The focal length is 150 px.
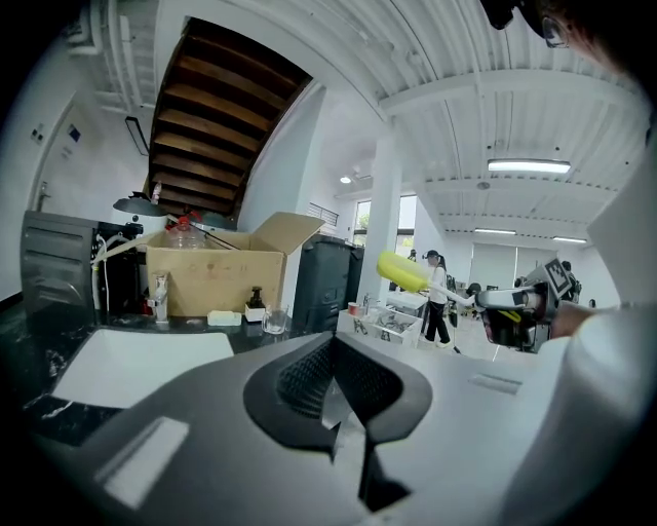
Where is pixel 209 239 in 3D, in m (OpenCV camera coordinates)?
(-0.677, -0.110, 0.751)

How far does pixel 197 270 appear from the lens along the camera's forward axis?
435 millimetres

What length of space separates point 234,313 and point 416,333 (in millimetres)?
1049

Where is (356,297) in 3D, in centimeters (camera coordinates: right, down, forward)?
(30.3, 41.8, 164.5)

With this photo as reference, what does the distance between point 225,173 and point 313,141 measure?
4.479 feet

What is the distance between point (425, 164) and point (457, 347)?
118.53 inches

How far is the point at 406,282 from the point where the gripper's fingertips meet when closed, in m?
0.15

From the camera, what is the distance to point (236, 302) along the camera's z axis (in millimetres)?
549

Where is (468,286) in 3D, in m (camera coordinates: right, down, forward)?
(4.575, 0.884, 4.022)

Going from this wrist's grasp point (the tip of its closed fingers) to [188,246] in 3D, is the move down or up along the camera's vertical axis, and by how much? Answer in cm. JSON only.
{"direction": "up", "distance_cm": 11.9}

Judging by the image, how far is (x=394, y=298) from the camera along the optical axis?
1.71 m

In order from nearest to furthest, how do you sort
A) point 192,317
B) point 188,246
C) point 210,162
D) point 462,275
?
1. point 192,317
2. point 188,246
3. point 210,162
4. point 462,275

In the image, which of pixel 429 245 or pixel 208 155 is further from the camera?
pixel 429 245

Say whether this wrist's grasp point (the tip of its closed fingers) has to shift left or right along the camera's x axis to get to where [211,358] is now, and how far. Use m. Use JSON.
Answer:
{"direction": "left", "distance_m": 0.306}

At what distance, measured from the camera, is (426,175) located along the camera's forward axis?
2.31 m

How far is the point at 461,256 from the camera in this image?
14.194ft

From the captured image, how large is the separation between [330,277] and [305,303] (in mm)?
287

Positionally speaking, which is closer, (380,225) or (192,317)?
(192,317)

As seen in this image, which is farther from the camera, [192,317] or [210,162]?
[210,162]

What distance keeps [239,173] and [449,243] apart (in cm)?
616.9

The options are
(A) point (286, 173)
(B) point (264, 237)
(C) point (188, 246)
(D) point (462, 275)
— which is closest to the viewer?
(C) point (188, 246)

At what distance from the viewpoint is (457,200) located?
2.82 metres

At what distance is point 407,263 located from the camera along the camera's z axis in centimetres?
21.7

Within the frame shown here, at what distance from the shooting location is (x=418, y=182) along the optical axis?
231.5cm

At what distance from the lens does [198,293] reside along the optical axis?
0.45 metres

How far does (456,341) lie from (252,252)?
10.816 ft

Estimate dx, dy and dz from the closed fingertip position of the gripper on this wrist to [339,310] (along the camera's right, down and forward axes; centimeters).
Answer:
(8.7, 42.6, 128.2)
